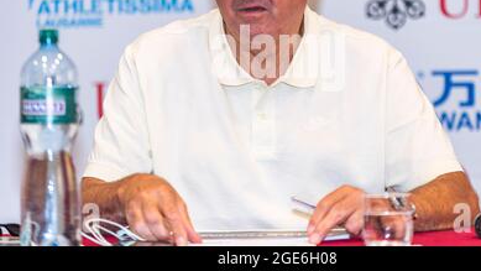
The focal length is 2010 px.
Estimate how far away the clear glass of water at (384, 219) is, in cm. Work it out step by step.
Endpoints: (387, 193), (387, 246)
Physical span ≈ 9.5 cm
Span in the image = 246 - 193 = 53 px
Depth = focal length * physical span / span in the image = 2010 * 9.5 / 53 = 360.3 cm
